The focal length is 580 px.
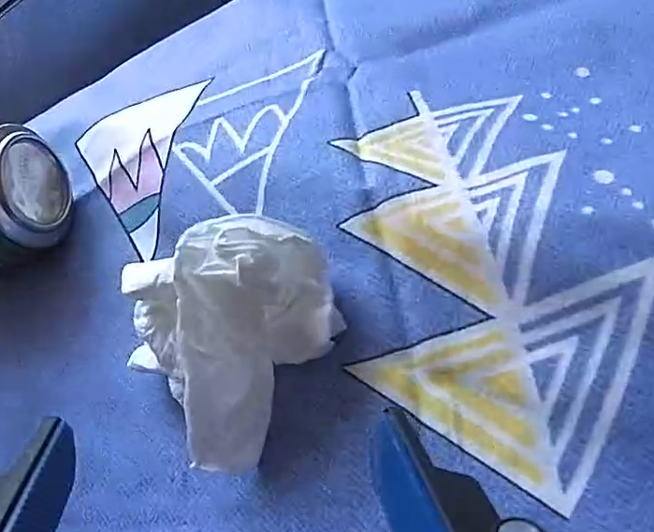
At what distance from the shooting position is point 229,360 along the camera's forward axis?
15.5cm

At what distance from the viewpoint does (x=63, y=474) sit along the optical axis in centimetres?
10.0

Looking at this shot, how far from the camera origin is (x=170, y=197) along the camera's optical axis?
0.244 meters

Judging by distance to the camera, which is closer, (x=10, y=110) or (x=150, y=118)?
(x=150, y=118)

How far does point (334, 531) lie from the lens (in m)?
0.148

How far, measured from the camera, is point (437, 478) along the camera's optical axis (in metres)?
0.094

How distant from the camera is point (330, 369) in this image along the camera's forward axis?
0.174 meters

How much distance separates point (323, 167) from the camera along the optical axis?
0.684 feet

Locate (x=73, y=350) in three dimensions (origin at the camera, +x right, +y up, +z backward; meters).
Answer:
(-0.107, -0.036, -0.225)

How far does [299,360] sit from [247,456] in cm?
3.3

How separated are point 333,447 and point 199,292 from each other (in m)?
0.059

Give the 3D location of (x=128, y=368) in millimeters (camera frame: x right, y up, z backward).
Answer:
(-75, -39, -207)

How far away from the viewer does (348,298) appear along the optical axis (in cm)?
18.3

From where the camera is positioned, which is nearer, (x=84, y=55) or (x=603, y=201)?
(x=603, y=201)

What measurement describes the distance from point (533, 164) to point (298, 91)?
4.43 inches

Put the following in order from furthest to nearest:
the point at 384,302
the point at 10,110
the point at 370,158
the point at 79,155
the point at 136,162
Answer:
the point at 10,110 → the point at 79,155 → the point at 136,162 → the point at 370,158 → the point at 384,302

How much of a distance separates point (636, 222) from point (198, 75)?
0.231m
